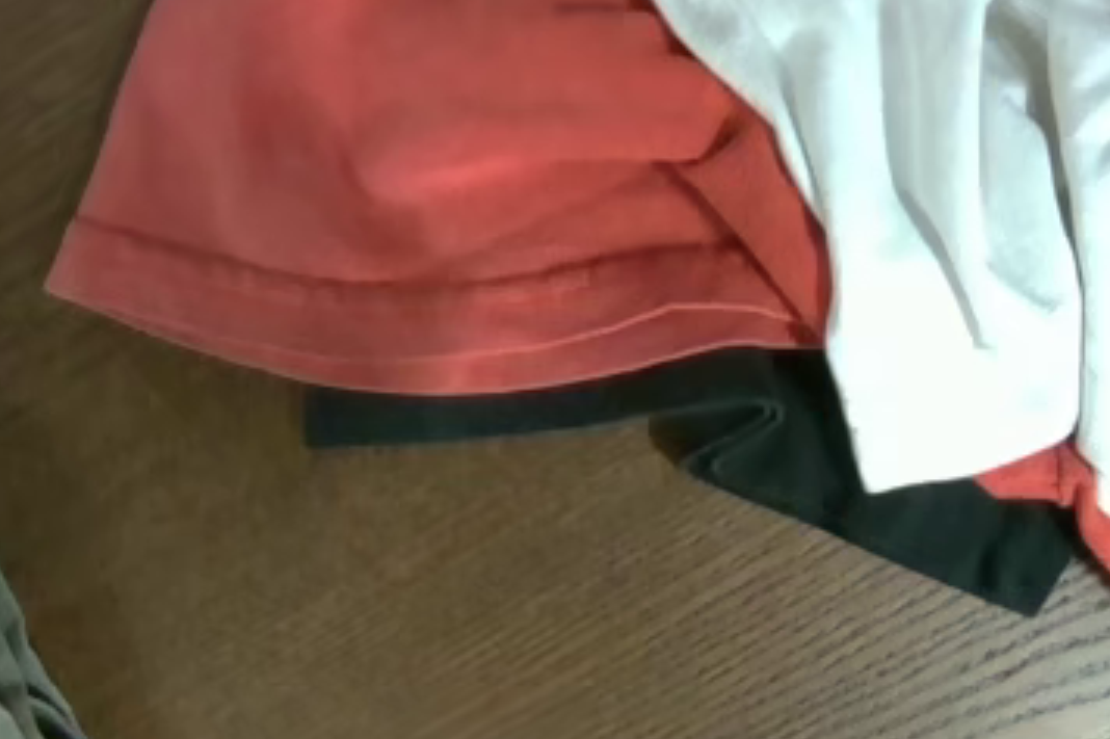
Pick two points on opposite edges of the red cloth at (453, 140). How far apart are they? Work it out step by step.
True span ~ 12.9 cm
Endpoints: (107, 140), (768, 140)
Span in pixels = 768 - 107 = 661 px
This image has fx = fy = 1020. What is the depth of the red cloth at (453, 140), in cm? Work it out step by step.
Depth = focal length * true span / span in pixels = 1020 * 12.9 / 661 = 19.9 cm
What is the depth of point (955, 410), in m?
0.19
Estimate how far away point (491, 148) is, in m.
0.19
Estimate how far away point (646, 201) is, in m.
0.20
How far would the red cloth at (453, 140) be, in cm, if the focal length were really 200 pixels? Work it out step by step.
Depth = focal length * true span / span in pixels = 200 * 12.9 / 661 = 3.9 cm
